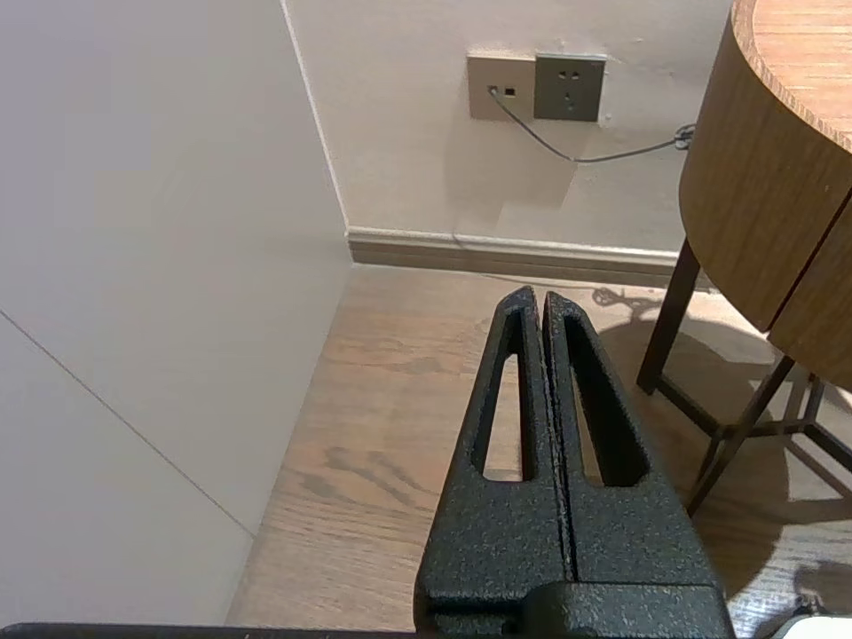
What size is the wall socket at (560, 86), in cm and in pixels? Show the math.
Physical span ≈ 9.1 cm
Opposite edges: (534, 85), (601, 89)
Span in the image = √((601 − 534)² + (89 − 85)²) = 67 px
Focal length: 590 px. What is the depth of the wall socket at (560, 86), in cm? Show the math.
Depth = focal length × physical span / span in the image = 590 × 9.1 / 67 = 80.1 cm
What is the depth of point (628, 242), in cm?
101.6
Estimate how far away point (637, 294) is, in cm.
110.2
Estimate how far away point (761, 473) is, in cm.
83.7
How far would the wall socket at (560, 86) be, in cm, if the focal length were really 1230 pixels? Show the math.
Depth = focal length × physical span / span in the image = 1230 × 9.1 / 67 = 167.1 cm
